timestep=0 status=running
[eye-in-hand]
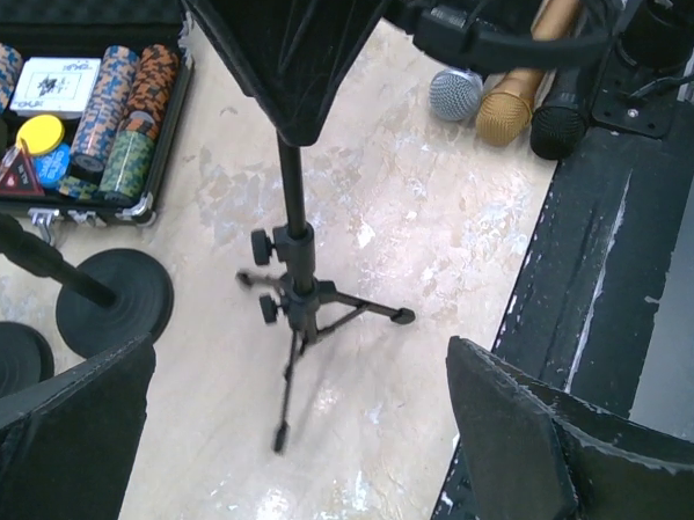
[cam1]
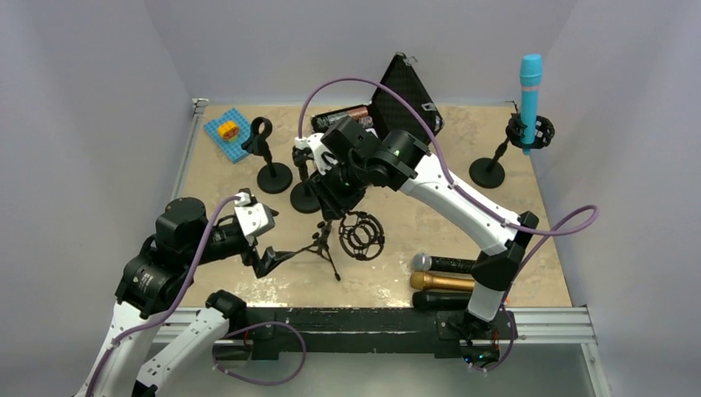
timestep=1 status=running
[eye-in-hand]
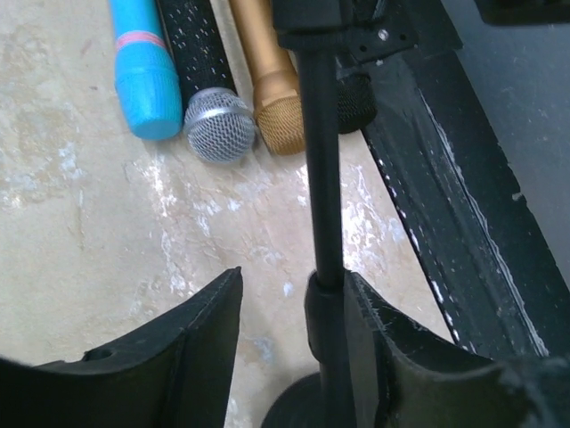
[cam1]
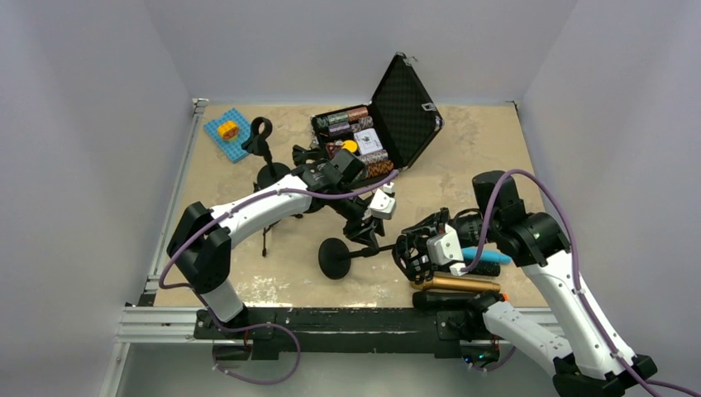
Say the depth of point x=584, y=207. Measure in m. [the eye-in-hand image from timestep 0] 0.46
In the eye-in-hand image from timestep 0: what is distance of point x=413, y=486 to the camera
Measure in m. 0.39
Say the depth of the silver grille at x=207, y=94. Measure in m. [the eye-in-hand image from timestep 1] 0.27
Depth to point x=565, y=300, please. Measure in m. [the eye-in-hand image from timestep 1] 0.30
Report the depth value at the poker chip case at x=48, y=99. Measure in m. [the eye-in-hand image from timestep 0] 0.52
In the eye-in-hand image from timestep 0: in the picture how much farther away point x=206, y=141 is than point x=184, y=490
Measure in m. 0.13
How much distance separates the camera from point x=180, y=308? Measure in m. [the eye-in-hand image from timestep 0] 0.45
